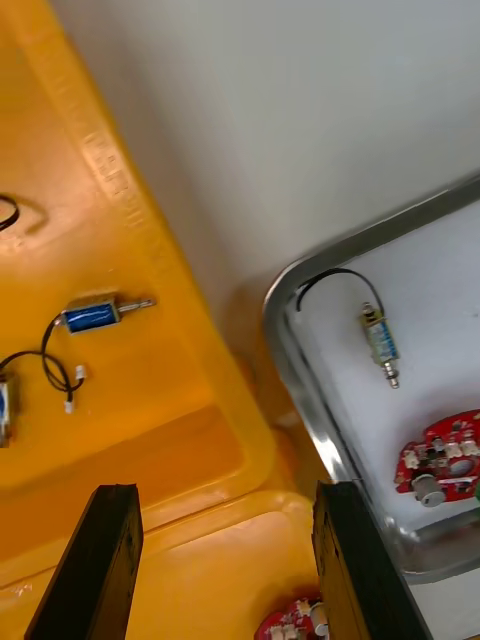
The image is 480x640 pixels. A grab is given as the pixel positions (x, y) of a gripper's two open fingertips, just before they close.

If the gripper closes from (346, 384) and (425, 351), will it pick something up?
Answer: Yes

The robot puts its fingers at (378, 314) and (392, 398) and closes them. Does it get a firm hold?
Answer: No

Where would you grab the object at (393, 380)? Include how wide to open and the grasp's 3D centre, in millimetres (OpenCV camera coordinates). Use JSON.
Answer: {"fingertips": [[350, 359], [408, 341]], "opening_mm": 37, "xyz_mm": [92, 25, 243]}

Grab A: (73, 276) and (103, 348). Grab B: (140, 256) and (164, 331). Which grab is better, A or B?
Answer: A

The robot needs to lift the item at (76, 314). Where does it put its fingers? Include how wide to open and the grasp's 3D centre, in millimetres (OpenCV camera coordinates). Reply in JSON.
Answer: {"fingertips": [[99, 279], [117, 339]], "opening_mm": 38, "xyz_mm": [-73, 0, 235]}

